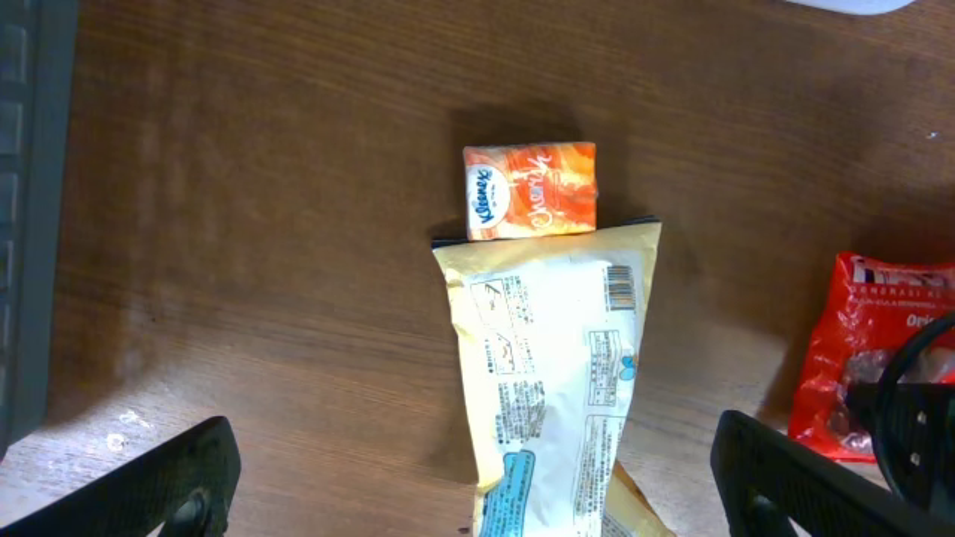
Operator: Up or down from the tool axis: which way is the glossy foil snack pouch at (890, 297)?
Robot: It's down.
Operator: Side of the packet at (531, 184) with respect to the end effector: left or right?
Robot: Pretty sure it's right.
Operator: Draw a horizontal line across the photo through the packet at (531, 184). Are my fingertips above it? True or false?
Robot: False.
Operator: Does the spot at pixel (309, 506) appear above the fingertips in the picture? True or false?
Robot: False.
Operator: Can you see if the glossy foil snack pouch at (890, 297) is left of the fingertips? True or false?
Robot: false
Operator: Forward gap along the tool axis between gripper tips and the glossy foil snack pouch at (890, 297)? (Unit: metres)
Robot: About 0.177 metres.
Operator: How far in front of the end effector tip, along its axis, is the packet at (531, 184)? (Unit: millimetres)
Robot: 192 millimetres.
